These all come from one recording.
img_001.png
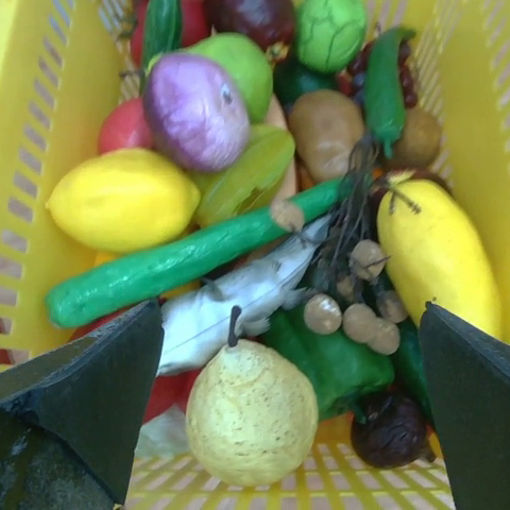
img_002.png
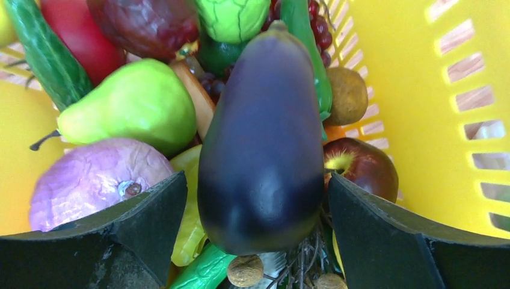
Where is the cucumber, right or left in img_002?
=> Left.
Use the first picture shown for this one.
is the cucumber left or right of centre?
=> Left.
